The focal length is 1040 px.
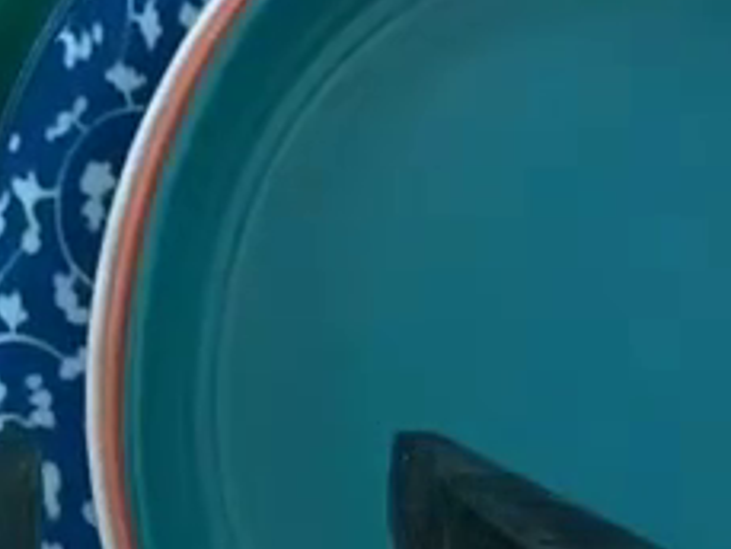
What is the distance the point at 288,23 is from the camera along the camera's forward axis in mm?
154

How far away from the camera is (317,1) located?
0.158 meters

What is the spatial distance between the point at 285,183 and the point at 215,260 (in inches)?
0.72

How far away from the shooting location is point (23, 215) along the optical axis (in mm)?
158

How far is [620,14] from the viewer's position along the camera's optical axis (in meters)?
0.196

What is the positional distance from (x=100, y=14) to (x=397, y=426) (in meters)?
0.083

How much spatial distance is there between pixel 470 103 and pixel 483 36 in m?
0.011

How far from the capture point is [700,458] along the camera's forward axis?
20.3 centimetres

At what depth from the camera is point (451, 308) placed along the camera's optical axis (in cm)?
18.2

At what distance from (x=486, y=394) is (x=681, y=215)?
52 millimetres

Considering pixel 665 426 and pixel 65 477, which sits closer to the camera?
pixel 65 477

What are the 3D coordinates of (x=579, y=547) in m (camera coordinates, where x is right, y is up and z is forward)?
(0.015, -0.021, 0.083)

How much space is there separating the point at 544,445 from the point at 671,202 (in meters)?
0.051

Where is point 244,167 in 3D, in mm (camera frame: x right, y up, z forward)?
(-18, 16, 154)

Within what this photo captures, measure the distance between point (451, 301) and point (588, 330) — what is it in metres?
0.028

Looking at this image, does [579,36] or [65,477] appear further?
[579,36]

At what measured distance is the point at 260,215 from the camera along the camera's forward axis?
15.8 cm

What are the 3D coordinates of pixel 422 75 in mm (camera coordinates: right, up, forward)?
(8, 33, 176)

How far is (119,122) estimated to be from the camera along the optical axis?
171 millimetres

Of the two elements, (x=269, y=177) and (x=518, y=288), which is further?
(x=518, y=288)

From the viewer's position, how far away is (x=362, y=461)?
0.558 ft
